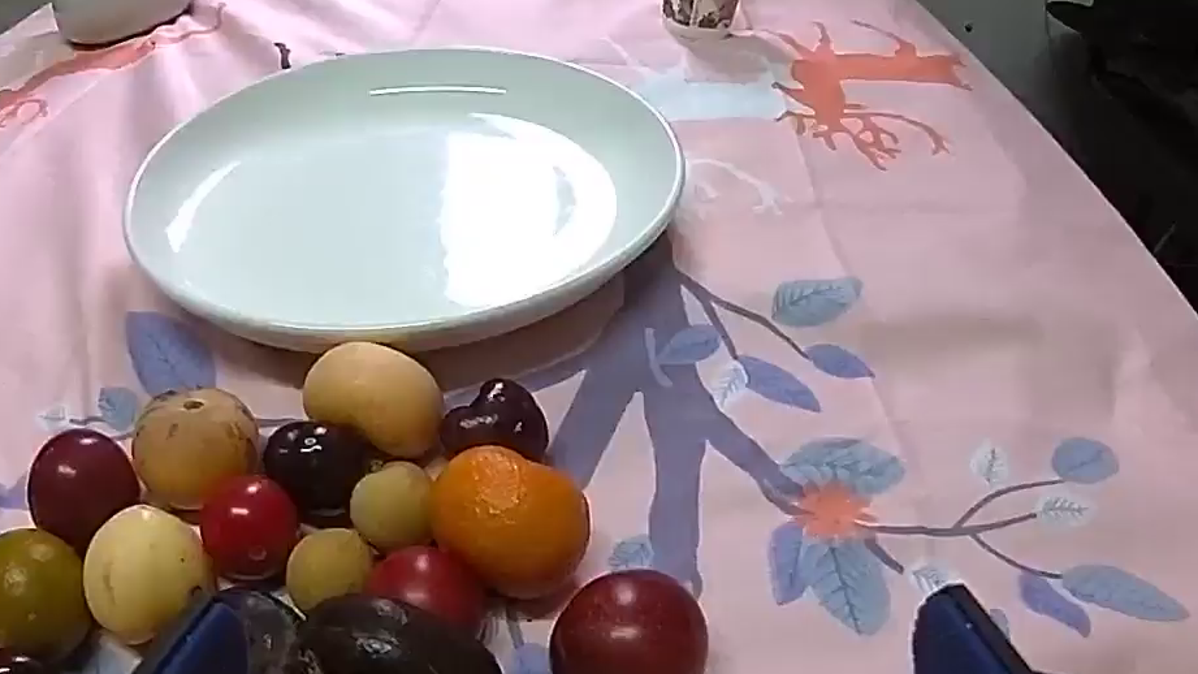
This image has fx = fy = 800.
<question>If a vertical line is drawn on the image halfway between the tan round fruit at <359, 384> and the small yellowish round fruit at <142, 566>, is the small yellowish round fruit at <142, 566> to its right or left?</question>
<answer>left</answer>
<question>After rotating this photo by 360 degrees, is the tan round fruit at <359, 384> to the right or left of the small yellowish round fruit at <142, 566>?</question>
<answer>right</answer>
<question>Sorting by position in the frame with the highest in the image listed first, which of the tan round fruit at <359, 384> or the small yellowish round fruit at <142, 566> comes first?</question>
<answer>the tan round fruit</answer>
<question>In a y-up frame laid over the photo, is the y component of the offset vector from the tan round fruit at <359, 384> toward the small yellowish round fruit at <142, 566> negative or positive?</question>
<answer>negative</answer>
